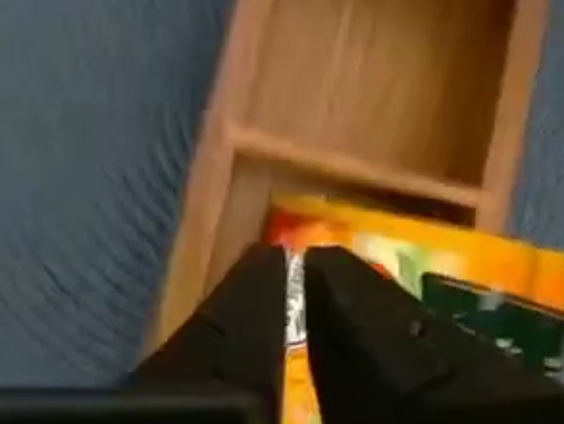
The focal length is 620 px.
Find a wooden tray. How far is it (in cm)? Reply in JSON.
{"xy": [368, 108], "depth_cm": 19.4}
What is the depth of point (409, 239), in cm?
13.0
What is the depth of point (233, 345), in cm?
6.5
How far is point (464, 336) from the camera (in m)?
0.067
